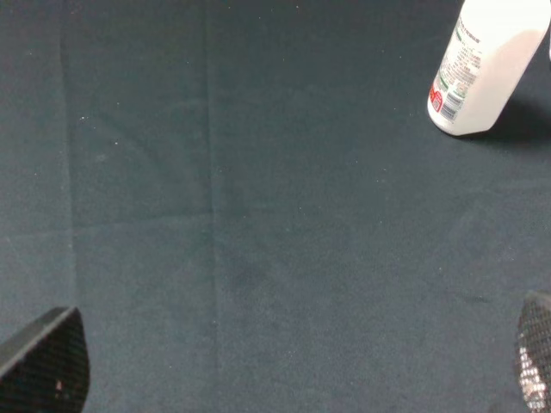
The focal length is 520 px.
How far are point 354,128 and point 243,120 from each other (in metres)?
0.09

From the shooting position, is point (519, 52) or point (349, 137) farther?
point (349, 137)

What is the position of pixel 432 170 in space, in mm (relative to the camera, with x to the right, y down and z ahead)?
(118, -30, 408)

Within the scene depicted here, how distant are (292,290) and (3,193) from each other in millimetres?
229

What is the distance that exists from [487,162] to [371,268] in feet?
0.44

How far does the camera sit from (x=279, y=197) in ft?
1.30

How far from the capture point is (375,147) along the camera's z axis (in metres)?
0.42

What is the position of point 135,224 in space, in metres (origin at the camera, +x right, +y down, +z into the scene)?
(-0.106, 0.011, 0.383)

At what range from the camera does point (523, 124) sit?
43.1 cm

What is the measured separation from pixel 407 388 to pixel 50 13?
44.6 centimetres

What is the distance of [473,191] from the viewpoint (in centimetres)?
39.9

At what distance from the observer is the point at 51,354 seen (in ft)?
0.32

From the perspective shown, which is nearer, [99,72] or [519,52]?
[519,52]

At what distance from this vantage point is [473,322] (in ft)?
1.15

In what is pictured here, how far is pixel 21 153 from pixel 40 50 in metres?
0.11

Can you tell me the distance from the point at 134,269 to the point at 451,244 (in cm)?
22.5

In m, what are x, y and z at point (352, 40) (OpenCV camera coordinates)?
(0.065, -0.153, 0.477)

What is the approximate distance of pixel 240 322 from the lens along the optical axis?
348 millimetres

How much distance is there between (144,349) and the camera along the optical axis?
0.34m

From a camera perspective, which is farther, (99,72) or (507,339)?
(99,72)

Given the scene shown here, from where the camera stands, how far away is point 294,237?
37.9 centimetres
